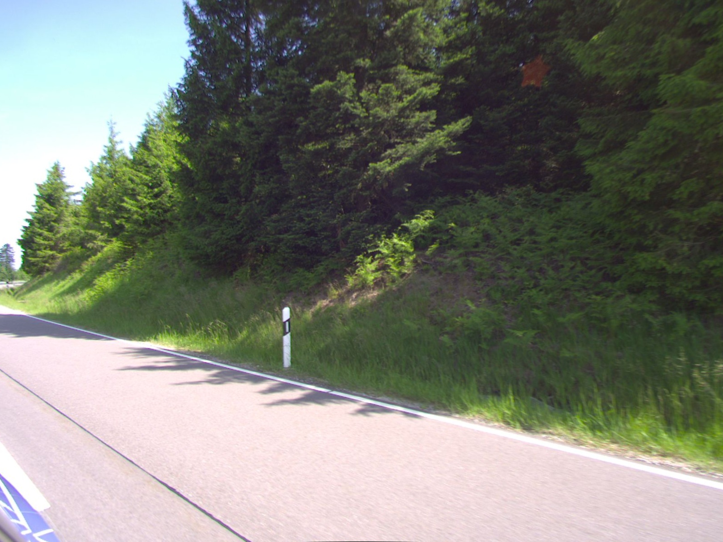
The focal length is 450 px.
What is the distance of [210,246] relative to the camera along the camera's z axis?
14.7 meters

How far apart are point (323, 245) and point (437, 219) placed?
3.30 m

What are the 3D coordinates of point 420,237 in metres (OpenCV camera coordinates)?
(1.50, -0.84, 11.50)

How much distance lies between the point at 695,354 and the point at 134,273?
24.3 m

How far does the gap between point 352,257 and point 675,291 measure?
7.07 metres

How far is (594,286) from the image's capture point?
24.2ft

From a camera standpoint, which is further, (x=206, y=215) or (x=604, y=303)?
(x=206, y=215)

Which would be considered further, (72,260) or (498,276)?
(72,260)

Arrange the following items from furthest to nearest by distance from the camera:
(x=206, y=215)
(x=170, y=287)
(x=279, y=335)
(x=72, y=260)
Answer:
(x=72, y=260) → (x=170, y=287) → (x=206, y=215) → (x=279, y=335)

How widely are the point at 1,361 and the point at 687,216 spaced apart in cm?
1184

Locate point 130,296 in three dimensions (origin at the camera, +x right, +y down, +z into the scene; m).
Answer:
(-9.66, 1.05, 18.93)

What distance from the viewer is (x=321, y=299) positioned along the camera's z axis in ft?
38.9

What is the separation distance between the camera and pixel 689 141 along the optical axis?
19.0ft

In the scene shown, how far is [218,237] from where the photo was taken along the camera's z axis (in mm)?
14242

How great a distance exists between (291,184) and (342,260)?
2593mm

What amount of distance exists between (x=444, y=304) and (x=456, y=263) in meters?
1.16

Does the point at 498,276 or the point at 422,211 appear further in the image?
the point at 422,211

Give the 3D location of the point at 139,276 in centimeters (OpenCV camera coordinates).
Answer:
(-1017, 23, 2075)

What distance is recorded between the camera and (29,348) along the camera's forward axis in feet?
33.3

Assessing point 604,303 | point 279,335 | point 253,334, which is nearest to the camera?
point 604,303

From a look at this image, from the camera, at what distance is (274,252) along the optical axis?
52.2ft

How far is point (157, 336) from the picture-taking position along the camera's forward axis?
11645 mm

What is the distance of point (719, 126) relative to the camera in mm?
5246
